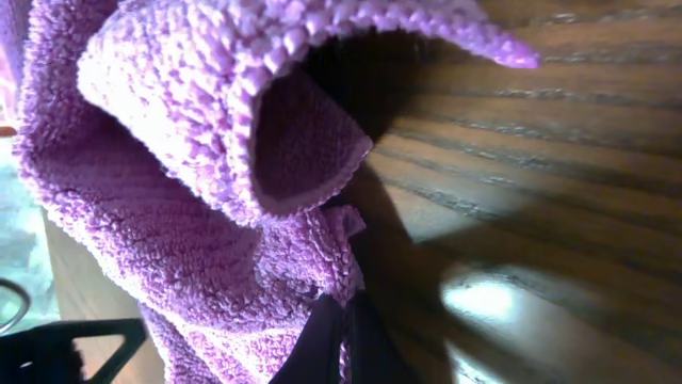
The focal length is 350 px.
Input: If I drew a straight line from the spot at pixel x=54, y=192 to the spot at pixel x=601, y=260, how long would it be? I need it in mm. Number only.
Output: 144
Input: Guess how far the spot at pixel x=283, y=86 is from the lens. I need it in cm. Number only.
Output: 9.6
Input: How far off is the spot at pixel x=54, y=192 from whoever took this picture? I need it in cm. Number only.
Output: 10.6
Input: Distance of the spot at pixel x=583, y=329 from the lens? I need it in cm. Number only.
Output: 6.7
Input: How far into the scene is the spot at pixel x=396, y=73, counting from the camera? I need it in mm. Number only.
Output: 86
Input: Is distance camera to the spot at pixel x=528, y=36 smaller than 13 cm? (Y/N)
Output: Y.
